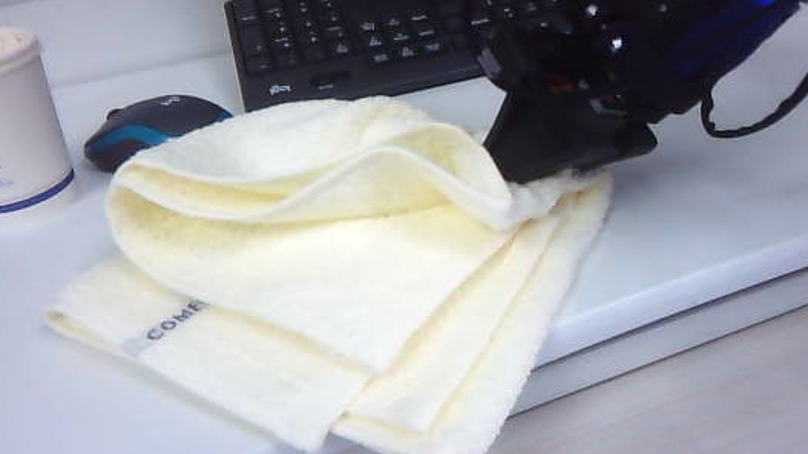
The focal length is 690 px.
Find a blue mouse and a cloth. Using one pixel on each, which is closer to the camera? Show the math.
Blue mouse: at (147, 123), depth ≈ 41.0 cm
Cloth: at (331, 266), depth ≈ 29.4 cm
Depths: 29.4 < 41.0
Closer to the camera: cloth
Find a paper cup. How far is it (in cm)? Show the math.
Location: (11, 166)
Opposite edges: (13, 29), (13, 213)
Span in the image = 213 - 29 = 184 px
Physical span ≈ 10.0 cm
Depth = focal length · physical span / span in the image = 690 · 10.0 / 184 = 37.5 cm
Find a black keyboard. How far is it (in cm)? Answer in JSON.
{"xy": [390, 31], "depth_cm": 51.4}
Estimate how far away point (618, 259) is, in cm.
30.8
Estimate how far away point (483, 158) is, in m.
0.282
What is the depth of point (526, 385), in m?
0.294
